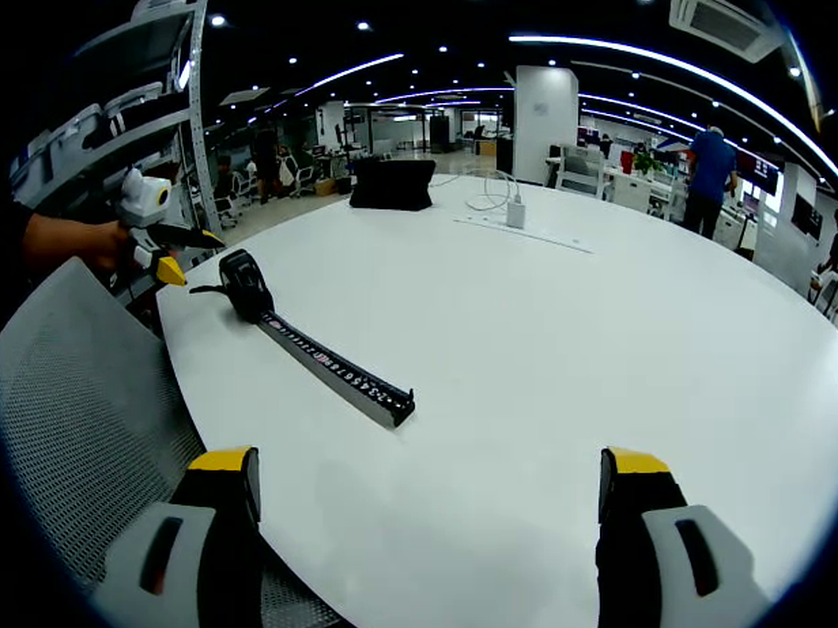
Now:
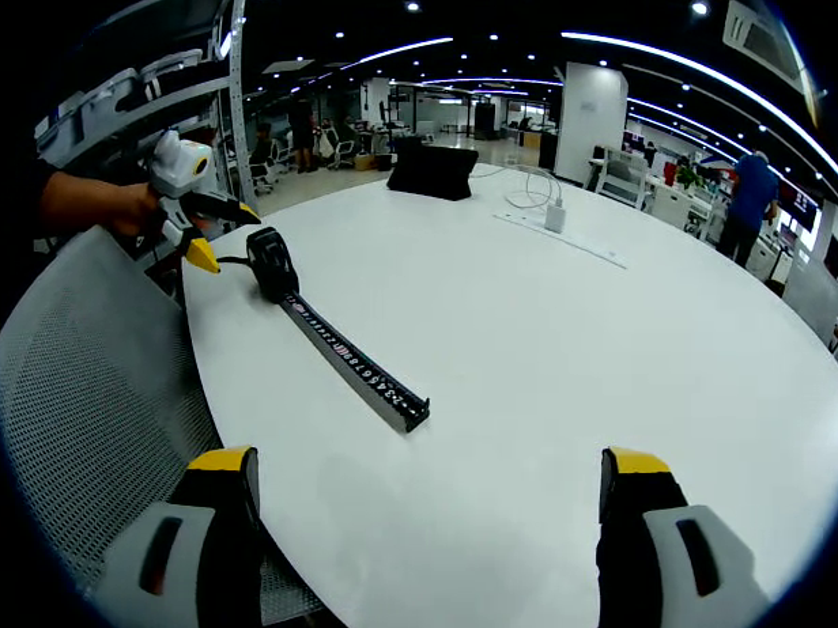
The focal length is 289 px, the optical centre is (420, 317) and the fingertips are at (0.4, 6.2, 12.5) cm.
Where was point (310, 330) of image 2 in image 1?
[289, 344]
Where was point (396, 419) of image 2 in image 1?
[382, 416]
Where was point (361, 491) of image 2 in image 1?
[357, 491]
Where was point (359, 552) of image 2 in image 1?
[358, 554]
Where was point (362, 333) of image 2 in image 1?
[341, 342]
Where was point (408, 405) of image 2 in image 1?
[393, 400]
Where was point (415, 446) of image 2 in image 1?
[405, 440]
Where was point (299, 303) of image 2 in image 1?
[276, 320]
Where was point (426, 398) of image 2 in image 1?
[409, 390]
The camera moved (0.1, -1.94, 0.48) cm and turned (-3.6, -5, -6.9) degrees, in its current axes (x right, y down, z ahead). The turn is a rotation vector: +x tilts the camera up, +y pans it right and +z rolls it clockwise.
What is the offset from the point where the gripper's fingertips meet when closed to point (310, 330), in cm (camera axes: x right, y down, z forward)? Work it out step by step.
Same point in image 1: (289, 344)
Lens distortion: small
Without the rotation = (289, 344) rotated by (3.6, 5, 6.9) degrees = (317, 311)
Parallax in y = 311 - 330 = -19 px
Pixels from centre = 311 - 317 = -6 px
Depth = (focal length × move down - pixels from centre × move ahead) / parallax = (289 × (-1.94) - (-6) × 0.48) / (-19) = (-560.66 - (-2.88)) / (-19) = -557.78 / (-19) = 29.4 cm
Right of the camera ≈ -11.8 cm
Down from the camera ≈ 1.5 cm
From the fingertips = (right, down, depth) - fingertips = (-11.8, 1.5, 29.4) - (0.4, 6.2, 12.5) = (-12.2, -4.7, 16.9) cm
Between the fingers? no
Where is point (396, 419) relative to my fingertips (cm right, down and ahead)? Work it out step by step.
Same point in image 1: (382, 416)
Lens distortion: small
Without the rotation = (382, 416) rotated by (3.6, 5, 6.9) degrees = (398, 392)
Parallax in y = 392 - 419 = -27 px
Pixels from centre = 392 - 317 = 75 px
Depth = (focal length × move down - pixels from centre × move ahead) / parallax = (289 × (-1.94) - 75 × 0.48) / (-27) = (-560.66 - 36) / (-27) = -596.66 / (-27) = 22.1 cm
Right of the camera ≈ -2.0 cm
Down from the camera ≈ 8.2 cm
From the fingertips = (right, down, depth) - fingertips = (-2.0, 8.2, 22.1) - (0.4, 6.2, 12.5) = (-2.4, 2.0, 9.6) cm
Between the fingers? no
